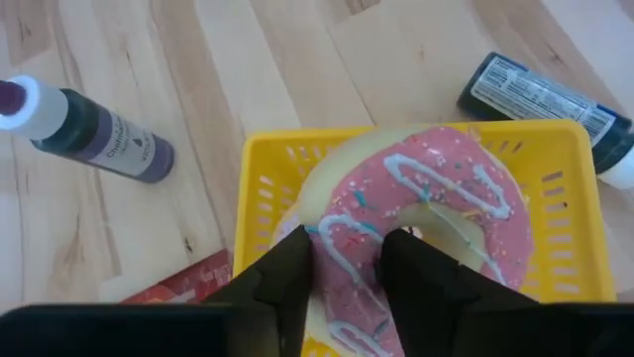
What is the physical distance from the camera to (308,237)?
9.3cm

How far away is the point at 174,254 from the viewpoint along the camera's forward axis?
0.218 meters

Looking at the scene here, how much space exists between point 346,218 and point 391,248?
0.050 feet

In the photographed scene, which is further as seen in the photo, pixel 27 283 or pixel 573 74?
pixel 27 283

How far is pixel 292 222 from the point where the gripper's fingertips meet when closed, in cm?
2.1

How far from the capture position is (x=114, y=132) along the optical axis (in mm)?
181

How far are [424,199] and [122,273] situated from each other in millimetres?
220

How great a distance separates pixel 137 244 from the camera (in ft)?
0.738

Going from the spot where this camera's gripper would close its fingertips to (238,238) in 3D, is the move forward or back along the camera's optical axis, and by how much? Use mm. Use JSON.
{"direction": "forward", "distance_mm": 40}

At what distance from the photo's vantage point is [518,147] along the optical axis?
147 millimetres

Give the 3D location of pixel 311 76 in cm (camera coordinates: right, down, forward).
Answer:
(-0.5, -7.5, 22.9)

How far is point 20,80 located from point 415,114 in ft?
0.689

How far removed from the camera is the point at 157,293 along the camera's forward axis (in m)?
0.201

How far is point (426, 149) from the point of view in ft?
0.302

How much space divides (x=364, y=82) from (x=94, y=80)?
22.4 centimetres

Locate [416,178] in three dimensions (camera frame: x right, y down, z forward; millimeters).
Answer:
(28, -1, 91)

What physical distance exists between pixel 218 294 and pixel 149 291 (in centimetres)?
17.2

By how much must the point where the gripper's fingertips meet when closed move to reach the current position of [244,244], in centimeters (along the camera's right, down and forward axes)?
(-4.5, 1.0, 4.0)

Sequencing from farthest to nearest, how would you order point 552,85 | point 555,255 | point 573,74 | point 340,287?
point 573,74 > point 552,85 > point 555,255 > point 340,287

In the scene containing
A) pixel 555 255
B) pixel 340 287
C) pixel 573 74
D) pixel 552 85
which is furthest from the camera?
pixel 573 74

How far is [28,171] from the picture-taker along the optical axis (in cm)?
25.7

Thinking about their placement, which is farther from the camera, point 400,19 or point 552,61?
point 400,19

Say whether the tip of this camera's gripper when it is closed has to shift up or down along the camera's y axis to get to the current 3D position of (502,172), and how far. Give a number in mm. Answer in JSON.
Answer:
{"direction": "up", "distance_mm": 22}

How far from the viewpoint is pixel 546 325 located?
39mm

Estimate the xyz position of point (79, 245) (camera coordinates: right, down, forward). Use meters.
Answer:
(-0.176, 0.047, 0.233)

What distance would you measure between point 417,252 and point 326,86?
168 mm
